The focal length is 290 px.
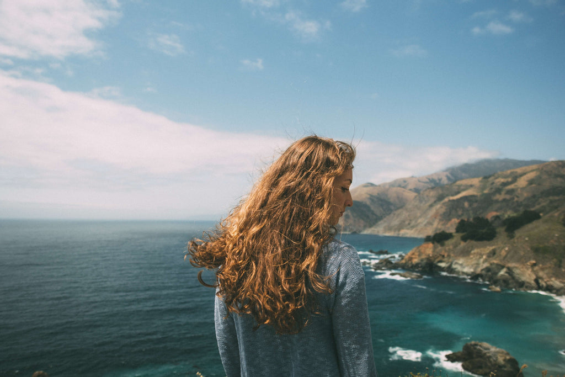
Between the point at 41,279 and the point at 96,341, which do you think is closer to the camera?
the point at 96,341

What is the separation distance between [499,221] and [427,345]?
43459 mm

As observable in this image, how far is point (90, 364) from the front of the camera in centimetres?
1897

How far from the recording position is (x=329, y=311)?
1435 millimetres

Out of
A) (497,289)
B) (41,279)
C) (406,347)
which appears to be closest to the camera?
(406,347)

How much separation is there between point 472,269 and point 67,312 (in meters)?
52.6

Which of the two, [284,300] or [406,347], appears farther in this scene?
[406,347]

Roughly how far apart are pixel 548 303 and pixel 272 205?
1582 inches

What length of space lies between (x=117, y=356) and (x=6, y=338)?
1121 centimetres

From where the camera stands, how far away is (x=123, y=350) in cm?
2102

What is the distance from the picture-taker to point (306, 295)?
1.41m

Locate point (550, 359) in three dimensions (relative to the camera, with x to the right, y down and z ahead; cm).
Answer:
(1677, 1068, 1797)

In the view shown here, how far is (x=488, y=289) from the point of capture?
118 feet

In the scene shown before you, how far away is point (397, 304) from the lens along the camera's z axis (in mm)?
31781

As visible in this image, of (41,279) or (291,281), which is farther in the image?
(41,279)

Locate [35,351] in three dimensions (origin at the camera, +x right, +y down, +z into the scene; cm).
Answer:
(-1796, 1188, 2092)

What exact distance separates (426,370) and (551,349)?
10.3 meters

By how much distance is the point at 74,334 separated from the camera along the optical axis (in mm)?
23672

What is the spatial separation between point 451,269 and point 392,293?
661 inches

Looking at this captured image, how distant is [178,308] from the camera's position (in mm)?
30391

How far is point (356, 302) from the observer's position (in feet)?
4.44

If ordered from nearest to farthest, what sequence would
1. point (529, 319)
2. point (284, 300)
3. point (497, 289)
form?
1. point (284, 300)
2. point (529, 319)
3. point (497, 289)

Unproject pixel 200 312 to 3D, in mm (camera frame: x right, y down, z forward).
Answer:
(-8380, 12641, 29422)
